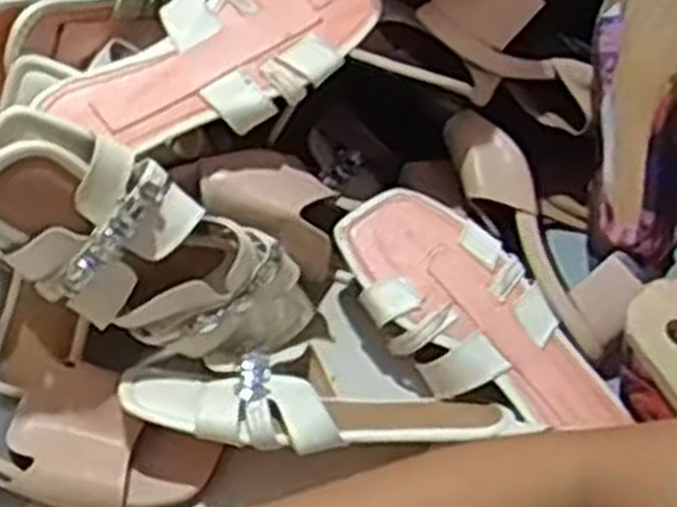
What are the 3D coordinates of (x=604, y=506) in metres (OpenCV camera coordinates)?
(0.098, 0.093, 0.363)

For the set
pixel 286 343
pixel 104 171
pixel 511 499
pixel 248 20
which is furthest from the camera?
pixel 286 343

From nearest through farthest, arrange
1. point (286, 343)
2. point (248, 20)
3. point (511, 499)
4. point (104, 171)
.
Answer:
point (511, 499) → point (104, 171) → point (248, 20) → point (286, 343)

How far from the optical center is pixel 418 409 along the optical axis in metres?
0.641

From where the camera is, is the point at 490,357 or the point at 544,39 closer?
the point at 490,357

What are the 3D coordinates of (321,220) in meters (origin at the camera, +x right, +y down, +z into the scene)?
(-0.011, -0.021, 0.663)

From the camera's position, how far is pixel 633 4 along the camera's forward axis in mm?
643

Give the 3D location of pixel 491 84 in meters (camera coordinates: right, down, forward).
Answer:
(0.099, -0.109, 0.660)

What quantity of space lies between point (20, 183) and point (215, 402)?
0.172 m

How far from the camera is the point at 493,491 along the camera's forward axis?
0.376 meters

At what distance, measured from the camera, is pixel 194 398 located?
620mm

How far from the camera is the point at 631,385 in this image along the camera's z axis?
627 millimetres

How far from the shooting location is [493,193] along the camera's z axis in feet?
2.199

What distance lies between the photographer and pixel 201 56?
0.611 meters

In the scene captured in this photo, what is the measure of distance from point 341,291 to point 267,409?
0.456 feet

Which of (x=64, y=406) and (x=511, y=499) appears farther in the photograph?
(x=64, y=406)

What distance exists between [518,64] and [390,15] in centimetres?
9.0

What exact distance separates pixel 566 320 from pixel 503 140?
0.129 metres

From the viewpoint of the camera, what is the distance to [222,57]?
2.008 feet

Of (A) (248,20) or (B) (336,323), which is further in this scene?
(B) (336,323)

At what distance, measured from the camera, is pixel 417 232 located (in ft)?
2.186

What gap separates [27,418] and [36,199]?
163 millimetres

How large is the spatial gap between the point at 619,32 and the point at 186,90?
278 mm
